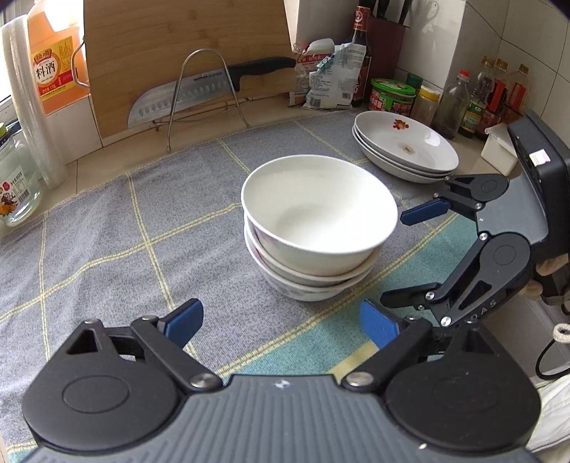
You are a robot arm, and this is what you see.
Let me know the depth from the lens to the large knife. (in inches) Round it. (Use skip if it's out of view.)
14 in
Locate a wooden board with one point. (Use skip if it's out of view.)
(185,39)
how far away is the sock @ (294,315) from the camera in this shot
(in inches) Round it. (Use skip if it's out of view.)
skip
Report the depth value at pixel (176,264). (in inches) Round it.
10 in
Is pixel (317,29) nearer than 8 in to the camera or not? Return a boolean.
False
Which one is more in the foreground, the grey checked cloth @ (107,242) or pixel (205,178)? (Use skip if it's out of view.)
The grey checked cloth @ (107,242)
